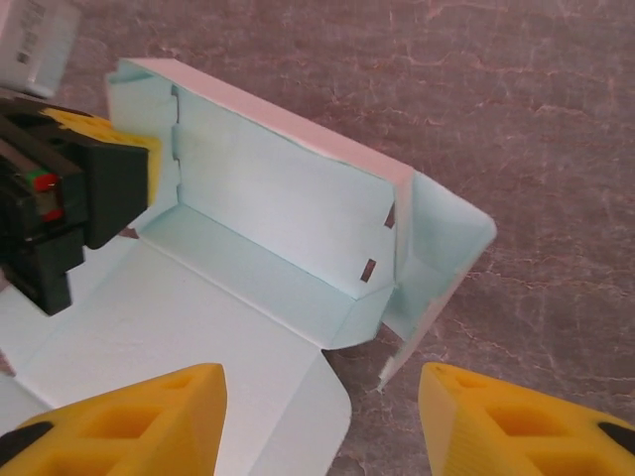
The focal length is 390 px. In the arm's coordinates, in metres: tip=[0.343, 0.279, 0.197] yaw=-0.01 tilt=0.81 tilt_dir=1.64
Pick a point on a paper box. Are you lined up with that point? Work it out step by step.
Paper box: pixel (264, 228)
Spot straight below the gripper: (346, 379)
Error right in the image ≈ -0.049 m
Error up in the image ≈ 0.094 m
Image right, in the arm's axes = (cos(yaw), sin(yaw)) = (cos(-0.01), sin(-0.01)) = (1.000, -0.010)
Image up, in the arm's axes = (-sin(yaw), cos(yaw)) = (0.010, 1.000)
Move = error right × image right + error up × image up = -0.049 × (1.000, -0.010) + 0.094 × (0.010, 1.000) = (-0.048, 0.094) m
Goal = tip + move = (0.343, 0.279) + (-0.048, 0.094) = (0.295, 0.373) m
Distance to move = √((-0.048)² + 0.094²) = 0.106 m
Lined up (within 0.02 m)? 0.106 ≥ 0.02, so no
